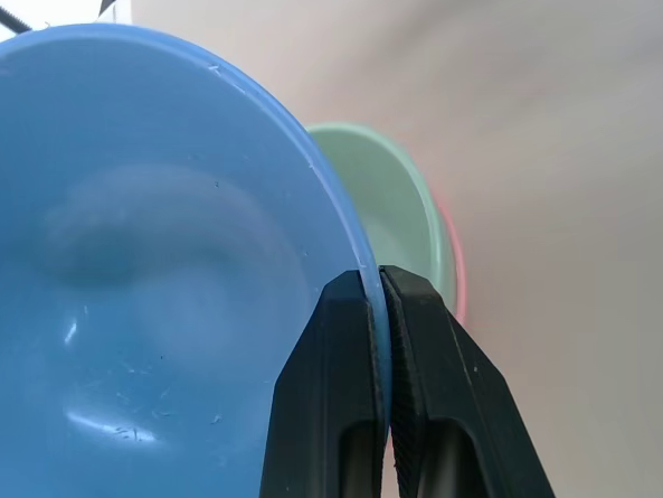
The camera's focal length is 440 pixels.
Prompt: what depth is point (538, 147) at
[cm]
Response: about 22.5 cm

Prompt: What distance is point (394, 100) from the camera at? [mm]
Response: about 282 mm

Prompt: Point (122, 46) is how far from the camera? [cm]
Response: about 8.7 cm

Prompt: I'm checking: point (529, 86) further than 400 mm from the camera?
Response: no

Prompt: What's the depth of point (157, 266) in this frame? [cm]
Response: about 13.6 cm

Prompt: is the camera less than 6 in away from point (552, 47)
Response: no

